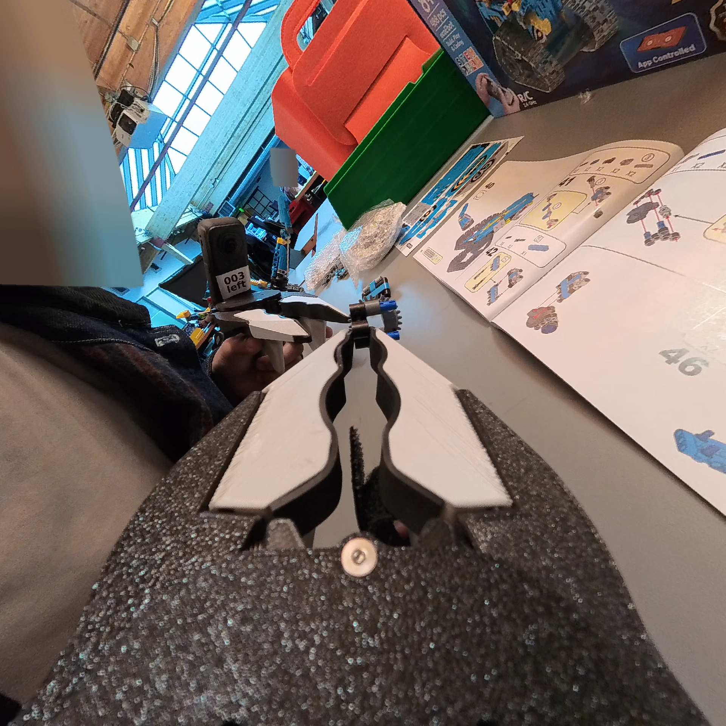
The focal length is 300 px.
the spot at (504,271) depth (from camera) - 20.3 centimeters.
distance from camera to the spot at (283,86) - 56.9 centimeters.
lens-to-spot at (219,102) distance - 487.3 centimeters.
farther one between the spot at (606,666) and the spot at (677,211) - The spot at (677,211).
